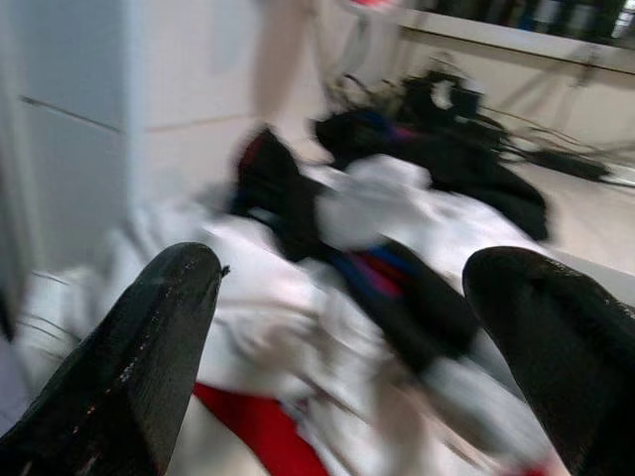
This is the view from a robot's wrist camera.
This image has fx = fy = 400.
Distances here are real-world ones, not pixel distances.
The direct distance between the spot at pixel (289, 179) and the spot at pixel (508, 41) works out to seventy-five centimetres.
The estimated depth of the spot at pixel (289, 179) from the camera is twenty-two centimetres.
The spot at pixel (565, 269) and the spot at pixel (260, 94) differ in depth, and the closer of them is the spot at pixel (565, 269).
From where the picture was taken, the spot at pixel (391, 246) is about twenty centimetres away.
